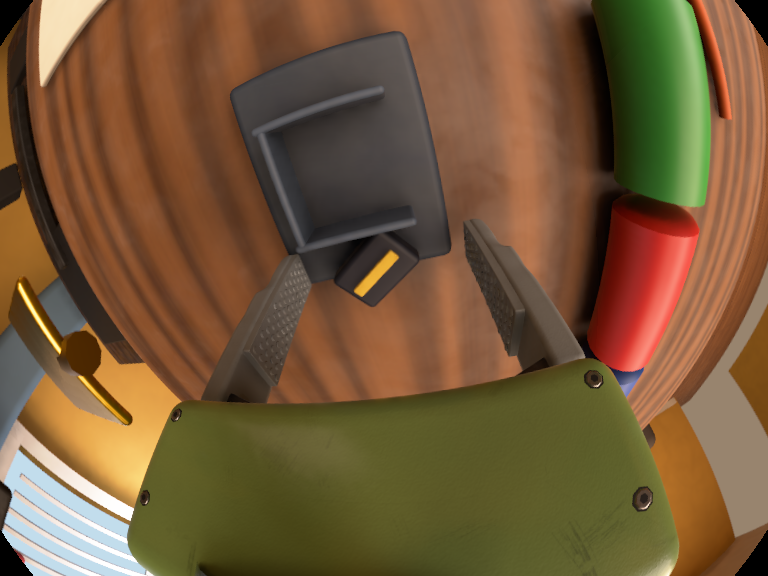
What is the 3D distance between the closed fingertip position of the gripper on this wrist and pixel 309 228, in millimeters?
41

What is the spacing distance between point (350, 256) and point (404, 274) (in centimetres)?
2.9

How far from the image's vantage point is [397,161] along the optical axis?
0.117m

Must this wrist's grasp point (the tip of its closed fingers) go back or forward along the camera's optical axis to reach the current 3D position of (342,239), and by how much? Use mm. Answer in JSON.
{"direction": "back", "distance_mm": 29}

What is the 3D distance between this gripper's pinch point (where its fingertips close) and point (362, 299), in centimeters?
2.8

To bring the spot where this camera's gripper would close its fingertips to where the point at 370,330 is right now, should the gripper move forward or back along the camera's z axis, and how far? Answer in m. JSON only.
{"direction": "forward", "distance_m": 0.053}

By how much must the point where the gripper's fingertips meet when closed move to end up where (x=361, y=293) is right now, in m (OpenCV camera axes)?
(-0.011, 0.022, -0.005)

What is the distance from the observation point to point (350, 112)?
104 millimetres

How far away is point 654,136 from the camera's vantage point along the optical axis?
70mm

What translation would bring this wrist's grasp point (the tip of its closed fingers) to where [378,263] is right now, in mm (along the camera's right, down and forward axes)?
(-2, 8, -14)

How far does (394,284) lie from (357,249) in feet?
0.086

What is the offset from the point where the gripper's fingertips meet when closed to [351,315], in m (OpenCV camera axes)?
(-0.022, 0.039, 0.045)

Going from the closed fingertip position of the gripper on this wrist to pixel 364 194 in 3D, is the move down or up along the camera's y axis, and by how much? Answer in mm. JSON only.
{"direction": "up", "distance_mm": 26}

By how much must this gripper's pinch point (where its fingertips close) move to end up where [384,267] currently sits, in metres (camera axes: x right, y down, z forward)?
(0.001, 0.009, -0.013)

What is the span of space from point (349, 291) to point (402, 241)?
3.8cm

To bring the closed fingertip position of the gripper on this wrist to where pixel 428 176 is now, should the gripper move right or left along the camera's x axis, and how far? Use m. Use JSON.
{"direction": "right", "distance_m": 0.022}

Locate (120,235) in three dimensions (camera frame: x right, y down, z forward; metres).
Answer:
(-0.221, -0.044, 0.150)

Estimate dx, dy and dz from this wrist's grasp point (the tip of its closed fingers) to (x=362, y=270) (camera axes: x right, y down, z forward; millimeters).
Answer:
(-10, 11, -9)

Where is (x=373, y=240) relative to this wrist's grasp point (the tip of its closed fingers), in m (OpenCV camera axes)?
(-0.004, -0.003, -0.018)

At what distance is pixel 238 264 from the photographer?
16.8 centimetres
